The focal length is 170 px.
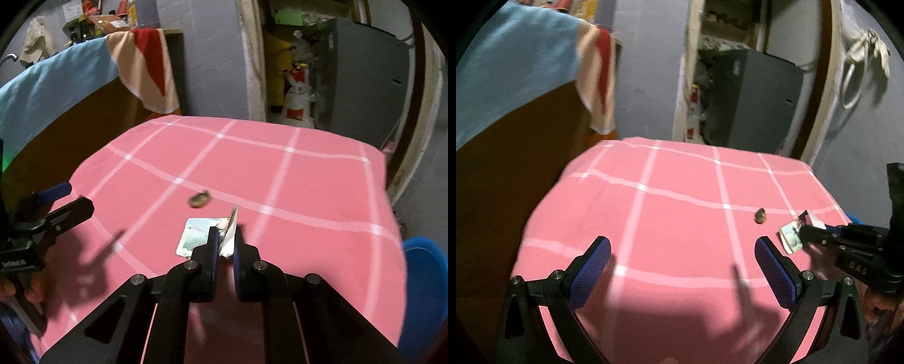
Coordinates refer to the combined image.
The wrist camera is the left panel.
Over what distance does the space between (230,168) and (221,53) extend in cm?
47.9

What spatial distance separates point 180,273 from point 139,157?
8.27 inches

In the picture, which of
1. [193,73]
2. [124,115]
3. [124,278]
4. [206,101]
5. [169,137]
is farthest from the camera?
[206,101]

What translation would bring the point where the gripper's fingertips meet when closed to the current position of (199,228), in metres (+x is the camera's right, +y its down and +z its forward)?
(-0.020, -0.004, 0.004)

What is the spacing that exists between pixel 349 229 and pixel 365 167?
0.315 feet

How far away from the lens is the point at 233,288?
104mm

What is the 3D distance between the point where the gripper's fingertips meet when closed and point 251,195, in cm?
5.5

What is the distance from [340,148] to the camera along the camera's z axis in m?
0.189

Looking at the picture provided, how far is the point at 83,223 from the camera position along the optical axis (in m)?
0.159

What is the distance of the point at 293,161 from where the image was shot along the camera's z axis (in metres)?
0.196

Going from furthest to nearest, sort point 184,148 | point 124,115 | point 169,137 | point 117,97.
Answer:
point 124,115 > point 117,97 > point 169,137 > point 184,148

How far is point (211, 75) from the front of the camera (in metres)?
0.512

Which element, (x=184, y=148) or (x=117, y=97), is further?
(x=117, y=97)

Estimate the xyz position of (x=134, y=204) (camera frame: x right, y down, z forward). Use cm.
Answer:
(-9.9, 1.9, 17.5)

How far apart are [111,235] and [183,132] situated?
0.191 meters

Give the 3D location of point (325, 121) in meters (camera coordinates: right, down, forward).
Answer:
(0.635, -0.401, 0.864)

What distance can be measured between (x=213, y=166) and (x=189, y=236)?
0.338ft

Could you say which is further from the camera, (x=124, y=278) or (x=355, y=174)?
(x=355, y=174)

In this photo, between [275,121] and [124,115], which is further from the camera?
[275,121]

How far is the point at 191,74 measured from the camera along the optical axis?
525mm

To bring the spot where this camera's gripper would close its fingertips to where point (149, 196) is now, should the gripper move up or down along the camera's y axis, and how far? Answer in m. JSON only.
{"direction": "up", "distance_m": 0.026}

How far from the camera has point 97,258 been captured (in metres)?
0.124

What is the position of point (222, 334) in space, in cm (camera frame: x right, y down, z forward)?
(0.0, 9.4, 8.0)

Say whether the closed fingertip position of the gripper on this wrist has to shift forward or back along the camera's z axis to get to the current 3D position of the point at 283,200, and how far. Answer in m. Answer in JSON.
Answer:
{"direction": "forward", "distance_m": 0.028}

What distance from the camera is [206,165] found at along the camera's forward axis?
21.3 centimetres

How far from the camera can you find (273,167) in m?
0.194
